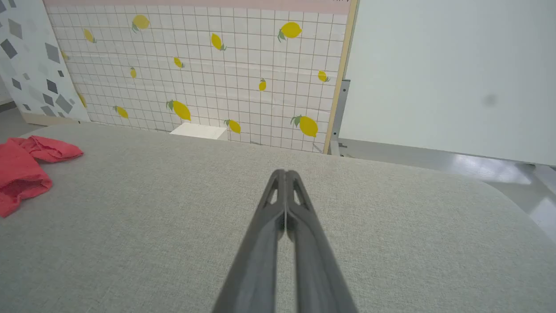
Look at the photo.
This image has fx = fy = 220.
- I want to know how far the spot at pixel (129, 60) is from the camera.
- 91.5 cm
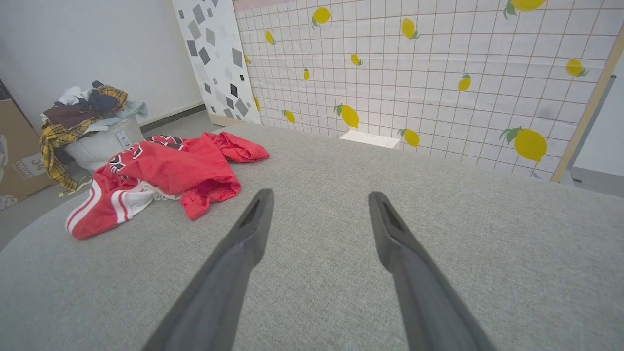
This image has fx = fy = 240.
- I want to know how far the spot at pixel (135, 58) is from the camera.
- 153.1 cm
